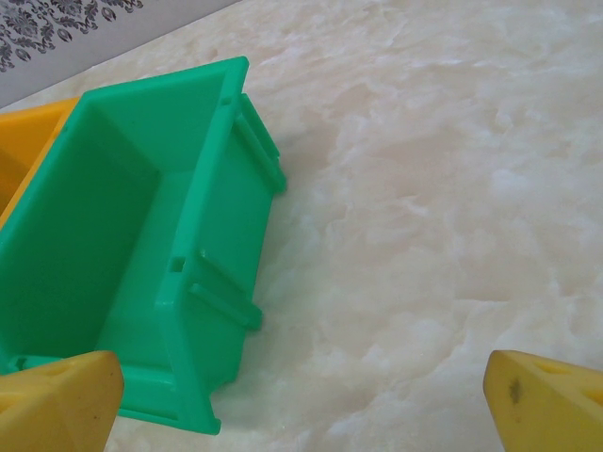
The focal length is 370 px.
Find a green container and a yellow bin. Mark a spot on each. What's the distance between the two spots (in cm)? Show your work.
Green container: pixel (133, 235), depth ≈ 26.0 cm
Yellow bin: pixel (30, 131), depth ≈ 26.4 cm
Difference in the image plane ≈ 10.8 cm
Depth difference = 26.4 − 26.0 = 0.4 cm
Distance = √(difference in the image plane² + depth difference²) = √(10.8² + 0.4²) = 10.8 cm
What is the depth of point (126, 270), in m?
0.252
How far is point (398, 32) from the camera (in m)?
0.291
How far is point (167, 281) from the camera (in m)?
0.140
